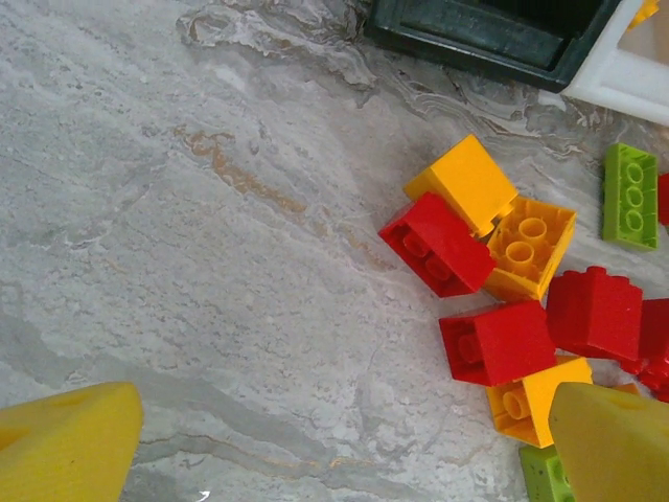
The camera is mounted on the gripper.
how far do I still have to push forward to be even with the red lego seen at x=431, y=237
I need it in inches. 4.0
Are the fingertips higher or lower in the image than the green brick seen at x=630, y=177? lower
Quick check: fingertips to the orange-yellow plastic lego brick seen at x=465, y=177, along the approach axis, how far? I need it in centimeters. 12.4
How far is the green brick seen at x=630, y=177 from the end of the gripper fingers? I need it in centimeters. 26.5
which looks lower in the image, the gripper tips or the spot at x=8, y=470 the spot at x=8, y=470
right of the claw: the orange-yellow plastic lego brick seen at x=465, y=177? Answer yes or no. yes
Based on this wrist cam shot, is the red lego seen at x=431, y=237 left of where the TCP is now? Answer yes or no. no
